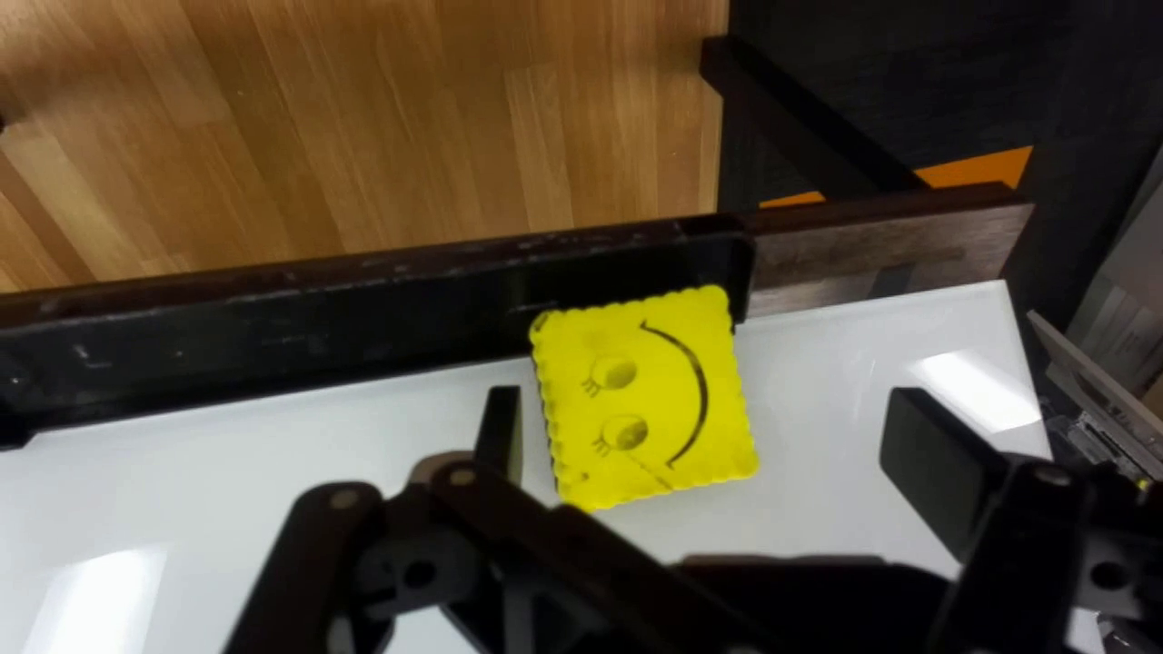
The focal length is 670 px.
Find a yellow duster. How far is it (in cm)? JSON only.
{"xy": [645, 399], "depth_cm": 16.8}
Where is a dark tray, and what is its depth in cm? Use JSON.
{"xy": [272, 352], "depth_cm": 17.5}
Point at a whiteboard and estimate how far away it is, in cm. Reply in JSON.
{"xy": [272, 481], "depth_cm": 17.9}
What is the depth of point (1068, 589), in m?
0.083
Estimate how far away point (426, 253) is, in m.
0.173
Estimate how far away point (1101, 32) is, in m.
1.341
